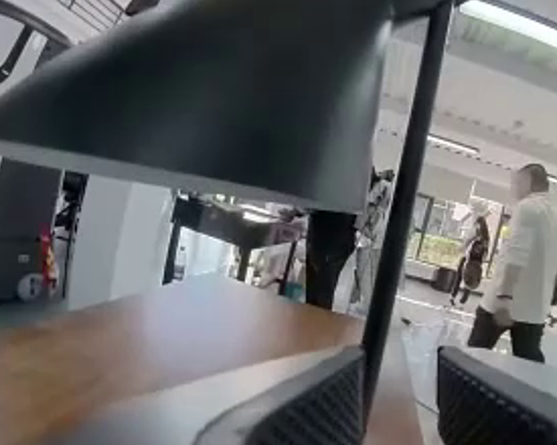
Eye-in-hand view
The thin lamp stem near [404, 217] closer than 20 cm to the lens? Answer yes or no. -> yes
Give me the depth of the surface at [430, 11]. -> Looks like 11.8 cm.
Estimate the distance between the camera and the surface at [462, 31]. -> Roughly 212.4 cm.
